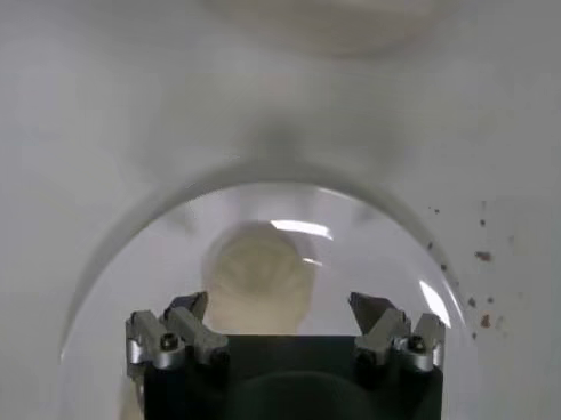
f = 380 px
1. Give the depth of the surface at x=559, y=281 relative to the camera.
Roughly 0.343 m from the viewpoint.
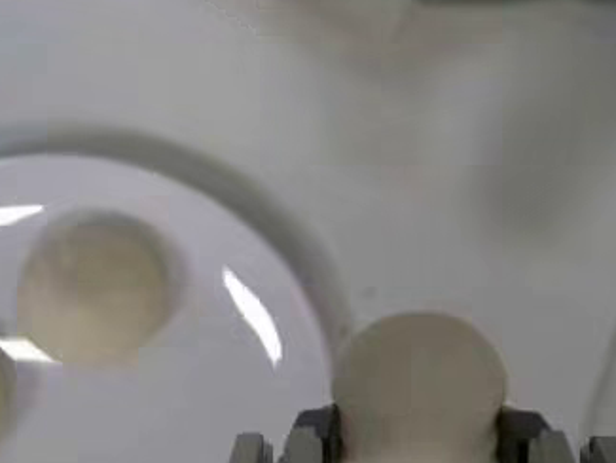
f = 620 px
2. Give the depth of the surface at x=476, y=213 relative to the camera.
Roughly 0.478 m from the viewpoint.
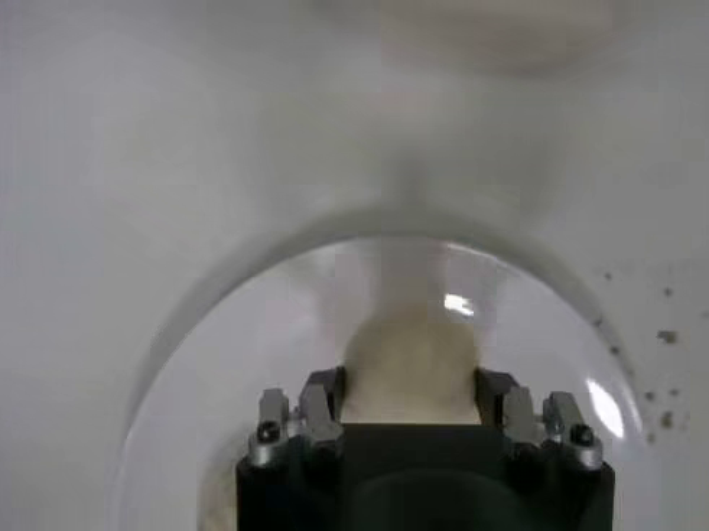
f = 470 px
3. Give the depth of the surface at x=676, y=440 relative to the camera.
Roughly 0.320 m from the viewpoint.
